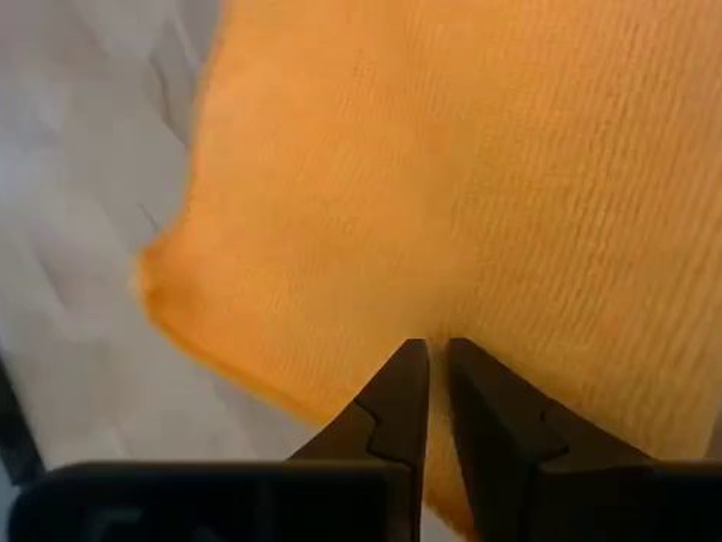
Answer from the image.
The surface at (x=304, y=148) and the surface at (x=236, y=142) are 28 millimeters apart.
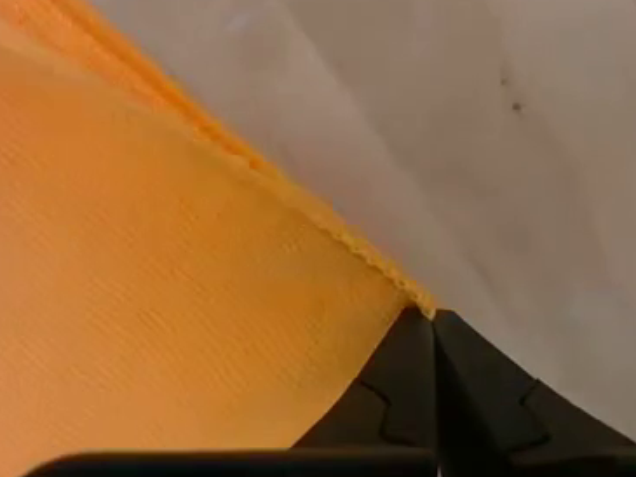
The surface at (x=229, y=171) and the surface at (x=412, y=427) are 89 millimeters apart.
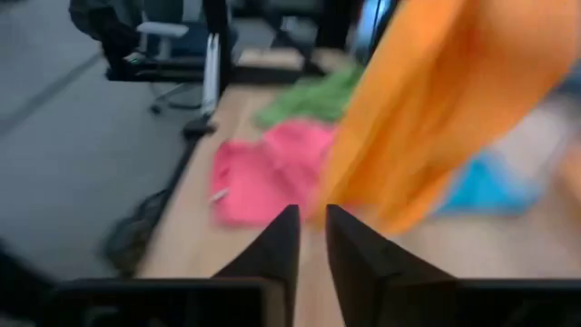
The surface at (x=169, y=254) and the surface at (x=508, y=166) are 534 millimeters apart.
